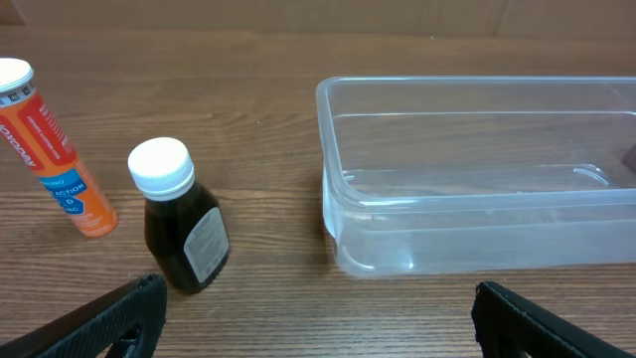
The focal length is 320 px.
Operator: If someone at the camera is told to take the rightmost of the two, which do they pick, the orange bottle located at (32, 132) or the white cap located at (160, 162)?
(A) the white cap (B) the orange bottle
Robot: A
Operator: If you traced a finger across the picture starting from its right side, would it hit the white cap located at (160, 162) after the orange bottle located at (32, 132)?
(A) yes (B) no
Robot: B
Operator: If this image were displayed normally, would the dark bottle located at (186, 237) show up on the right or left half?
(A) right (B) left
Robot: B
